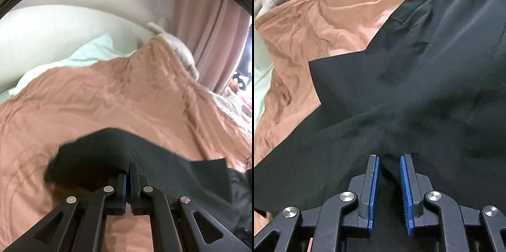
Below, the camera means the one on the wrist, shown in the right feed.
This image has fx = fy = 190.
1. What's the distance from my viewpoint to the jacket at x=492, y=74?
about 101 millimeters
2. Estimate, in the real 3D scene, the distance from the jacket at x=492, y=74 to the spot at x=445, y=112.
about 41 millimeters
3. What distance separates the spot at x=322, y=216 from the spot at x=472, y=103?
about 100 millimeters
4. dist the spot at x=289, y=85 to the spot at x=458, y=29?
about 622 millimeters
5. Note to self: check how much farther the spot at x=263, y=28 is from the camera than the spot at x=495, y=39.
about 454 millimeters
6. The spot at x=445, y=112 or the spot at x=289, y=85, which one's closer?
the spot at x=445, y=112
